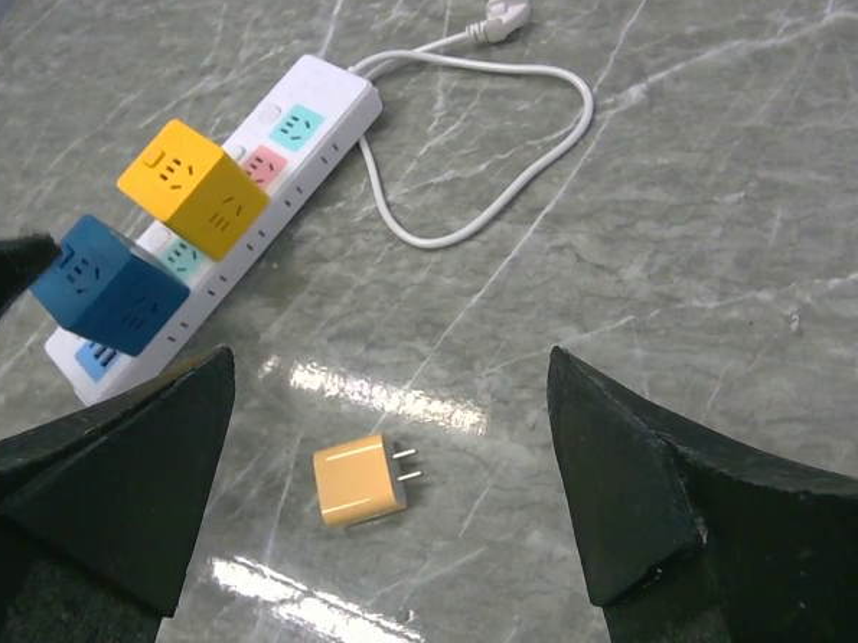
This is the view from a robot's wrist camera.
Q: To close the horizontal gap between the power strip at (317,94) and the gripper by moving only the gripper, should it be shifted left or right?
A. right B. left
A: B
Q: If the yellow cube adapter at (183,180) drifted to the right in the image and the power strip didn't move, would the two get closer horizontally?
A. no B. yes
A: B
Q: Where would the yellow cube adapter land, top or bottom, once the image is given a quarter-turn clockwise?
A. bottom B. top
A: B
